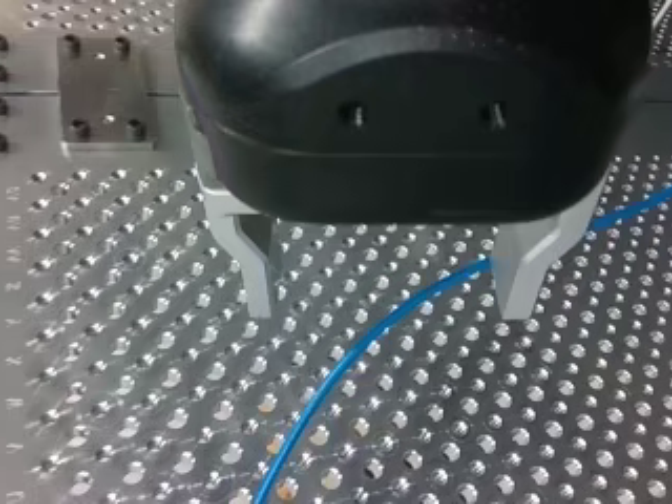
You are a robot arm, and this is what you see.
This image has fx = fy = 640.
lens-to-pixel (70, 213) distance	33.5 cm
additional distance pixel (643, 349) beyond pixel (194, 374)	7.6 cm
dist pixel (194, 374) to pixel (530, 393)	17.5 cm
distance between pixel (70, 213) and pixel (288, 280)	11.8 cm
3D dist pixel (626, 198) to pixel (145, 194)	33.1 cm
